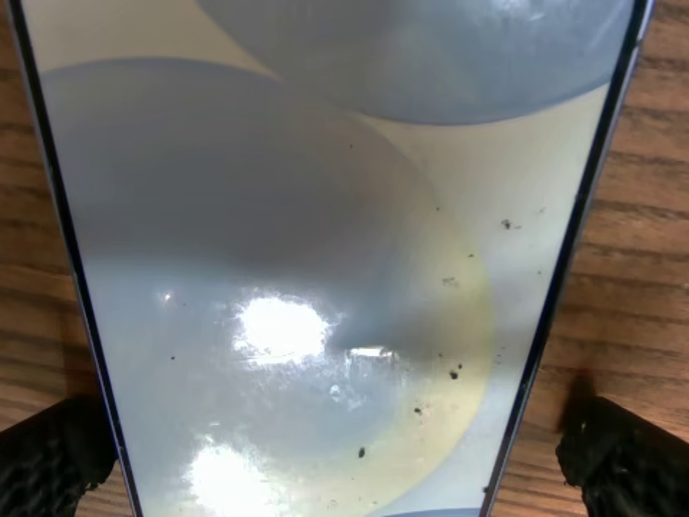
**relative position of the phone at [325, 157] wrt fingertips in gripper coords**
0.2 centimetres right / 5.6 centimetres up / 0.4 centimetres back

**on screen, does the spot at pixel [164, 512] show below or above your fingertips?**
below

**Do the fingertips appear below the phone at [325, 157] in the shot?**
yes

